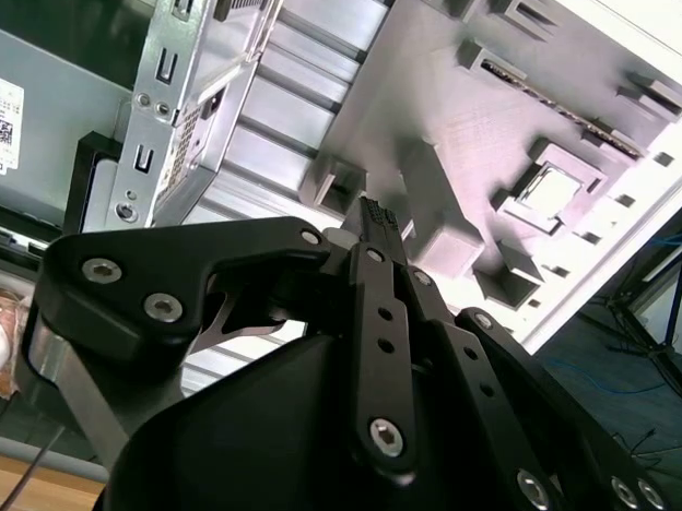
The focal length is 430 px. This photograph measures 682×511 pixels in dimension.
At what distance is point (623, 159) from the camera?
308mm

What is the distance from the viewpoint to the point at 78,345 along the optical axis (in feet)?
0.240

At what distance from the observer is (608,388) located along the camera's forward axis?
172.3cm

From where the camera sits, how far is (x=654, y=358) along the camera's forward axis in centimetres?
111.8

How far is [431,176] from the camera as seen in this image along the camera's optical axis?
278 millimetres

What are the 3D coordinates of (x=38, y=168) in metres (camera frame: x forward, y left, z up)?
(0.184, 0.131, 0.038)

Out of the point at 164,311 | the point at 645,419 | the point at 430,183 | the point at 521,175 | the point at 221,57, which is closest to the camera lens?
the point at 164,311

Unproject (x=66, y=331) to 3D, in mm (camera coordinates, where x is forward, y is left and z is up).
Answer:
(73, 47, -13)

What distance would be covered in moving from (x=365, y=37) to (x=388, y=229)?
0.654ft

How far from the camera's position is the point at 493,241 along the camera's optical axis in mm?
376

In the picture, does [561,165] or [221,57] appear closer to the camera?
[221,57]

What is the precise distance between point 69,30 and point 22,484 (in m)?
0.507

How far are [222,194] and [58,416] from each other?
29.8cm

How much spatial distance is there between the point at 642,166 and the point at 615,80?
8.1 centimetres

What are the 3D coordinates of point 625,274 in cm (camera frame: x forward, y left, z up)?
(135.4, -89.5, -6.0)

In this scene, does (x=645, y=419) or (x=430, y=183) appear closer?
(x=430, y=183)

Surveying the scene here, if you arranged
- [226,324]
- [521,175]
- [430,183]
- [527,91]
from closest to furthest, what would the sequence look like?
[226,324]
[430,183]
[527,91]
[521,175]

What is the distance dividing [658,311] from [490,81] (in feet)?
4.313

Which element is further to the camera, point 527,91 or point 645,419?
point 645,419

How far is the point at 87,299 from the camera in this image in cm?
7.0

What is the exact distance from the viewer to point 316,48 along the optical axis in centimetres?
30.1

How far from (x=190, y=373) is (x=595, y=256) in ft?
1.391

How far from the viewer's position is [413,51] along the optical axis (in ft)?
0.971
